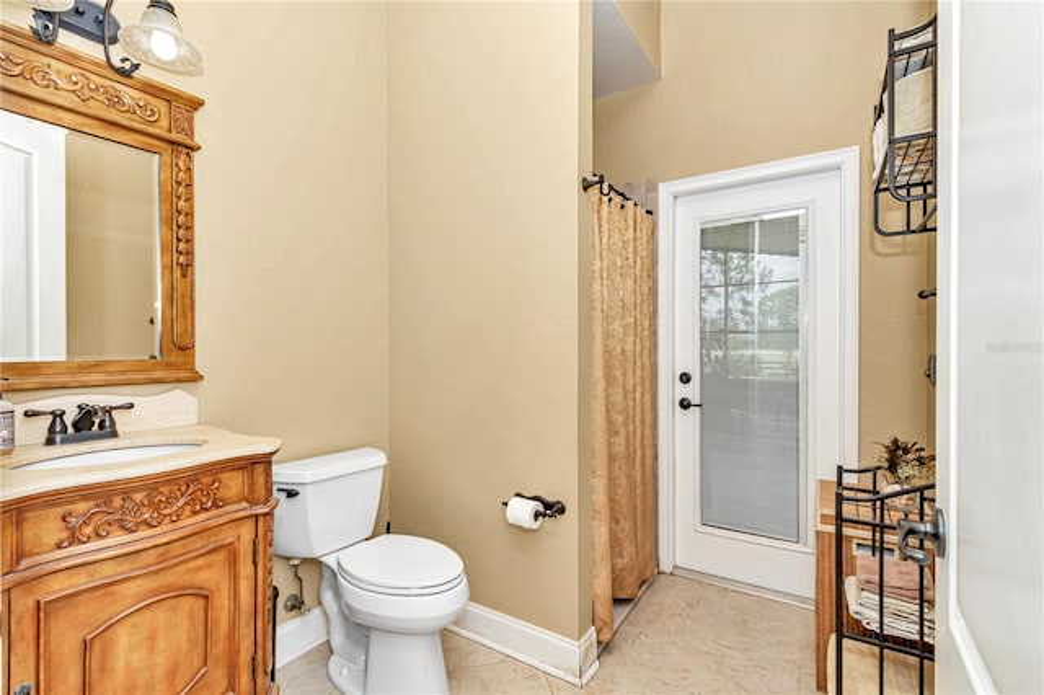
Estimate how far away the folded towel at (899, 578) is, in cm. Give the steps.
Endpoints: (855, 570), (933, 585)
Real size ≈ 17.9 cm
Apparent size = √((933 - 855)² + (585 - 570)²) = 79 px
Focal length ≈ 550 px
Distance from the camera = focal length · real size / apparent size = 550 · 17.9 / 79 = 124.6 cm
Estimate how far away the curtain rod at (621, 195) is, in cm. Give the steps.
Endpoints: (581, 181), (653, 212)
Real size ≈ 27.7 cm
Apparent size = √((653 - 581)² + (212 - 181)²) = 78 px
Distance from the camera = focal length · real size / apparent size = 550 · 27.7 / 78 = 195.3 cm
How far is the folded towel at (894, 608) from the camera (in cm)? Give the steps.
Endpoints: (844, 596), (935, 631)
Real size ≈ 20.8 cm
Apparent size = √((935 - 844)² + (631 - 596)²) = 97 px
Distance from the camera = focal length · real size / apparent size = 550 · 20.8 / 97 = 117.9 cm
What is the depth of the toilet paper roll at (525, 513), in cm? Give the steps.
Endpoints: (504, 509), (543, 509)
Real size ≈ 13.7 cm
Apparent size = 543 - 504 = 39 px
Distance from the camera = focal length · real size / apparent size = 550 · 13.7 / 39 = 193.2 cm
